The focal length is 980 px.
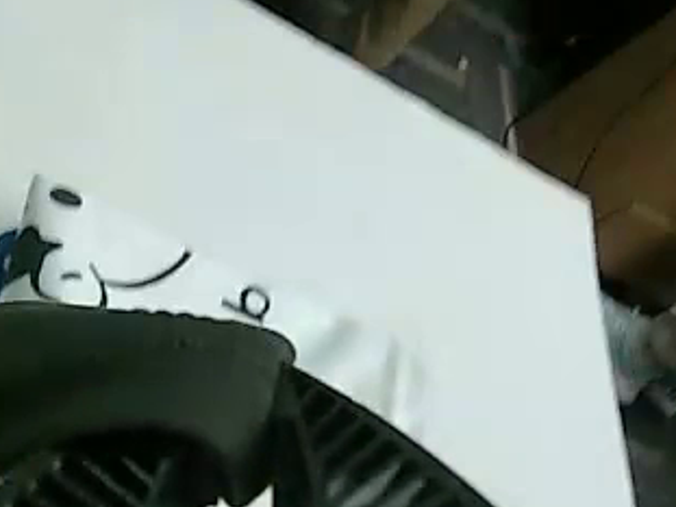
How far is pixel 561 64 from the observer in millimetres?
2272

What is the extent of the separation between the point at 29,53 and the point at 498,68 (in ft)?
5.947

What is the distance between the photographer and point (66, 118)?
16.42 inches

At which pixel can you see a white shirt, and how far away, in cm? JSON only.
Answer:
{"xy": [327, 342], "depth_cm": 37.1}

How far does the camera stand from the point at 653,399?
1854 mm

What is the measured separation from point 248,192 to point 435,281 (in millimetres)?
120

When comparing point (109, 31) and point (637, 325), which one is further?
point (637, 325)

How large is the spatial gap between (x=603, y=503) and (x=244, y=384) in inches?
17.82

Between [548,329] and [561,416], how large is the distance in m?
0.053

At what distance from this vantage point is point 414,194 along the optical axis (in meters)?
0.547

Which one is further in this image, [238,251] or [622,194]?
[622,194]

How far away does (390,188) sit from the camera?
537 millimetres

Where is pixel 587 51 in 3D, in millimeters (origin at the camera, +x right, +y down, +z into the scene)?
(564, -457, 2235)

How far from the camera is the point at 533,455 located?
0.515m

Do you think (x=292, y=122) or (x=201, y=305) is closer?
(x=201, y=305)

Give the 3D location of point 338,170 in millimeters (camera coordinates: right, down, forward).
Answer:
(0, -43, 514)

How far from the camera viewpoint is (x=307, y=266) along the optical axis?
470 mm

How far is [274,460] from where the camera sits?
0.411 ft
